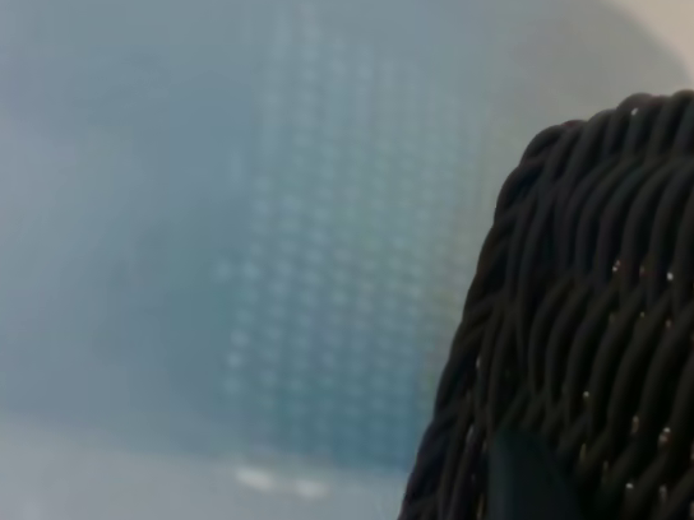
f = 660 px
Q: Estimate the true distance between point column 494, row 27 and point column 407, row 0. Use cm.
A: 4.6 centimetres.
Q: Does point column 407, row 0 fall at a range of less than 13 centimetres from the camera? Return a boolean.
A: False
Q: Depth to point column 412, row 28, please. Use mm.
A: 228 millimetres.
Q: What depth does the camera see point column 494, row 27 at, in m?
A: 0.254 metres.
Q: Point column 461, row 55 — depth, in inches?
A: 9.5 inches.
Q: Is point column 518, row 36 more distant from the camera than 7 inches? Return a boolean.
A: True
